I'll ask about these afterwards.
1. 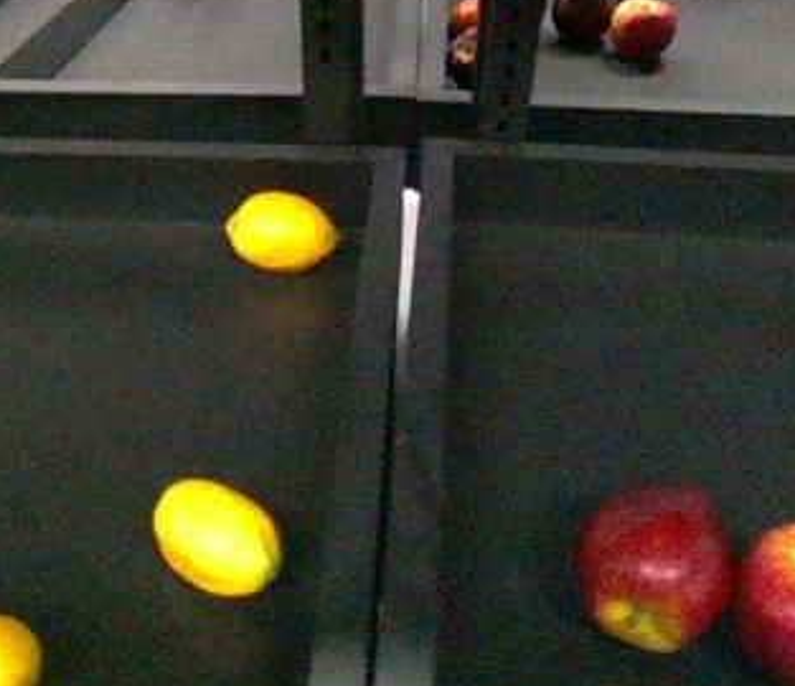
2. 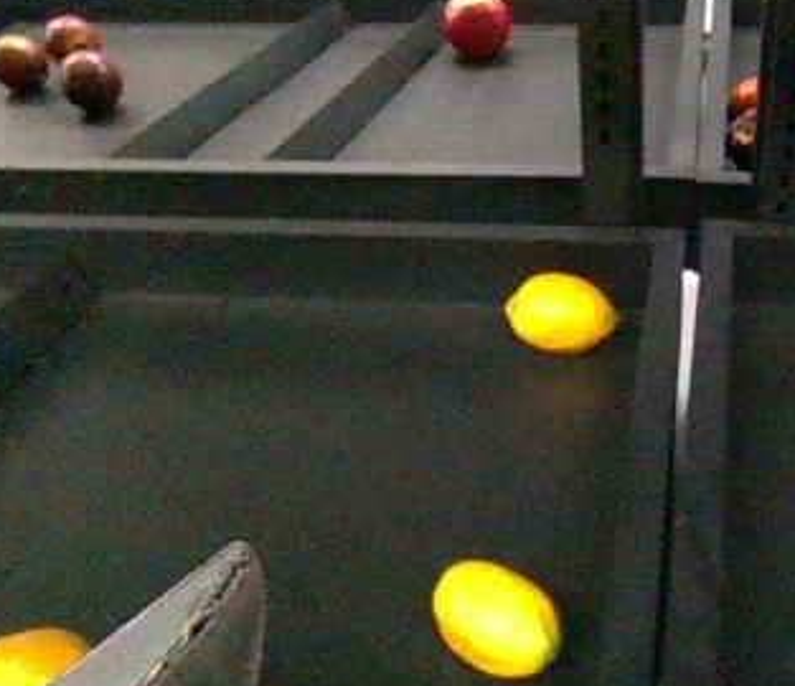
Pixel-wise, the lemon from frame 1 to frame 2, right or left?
Right.
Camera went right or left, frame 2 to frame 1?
Right.
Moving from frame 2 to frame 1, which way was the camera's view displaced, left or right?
Right.
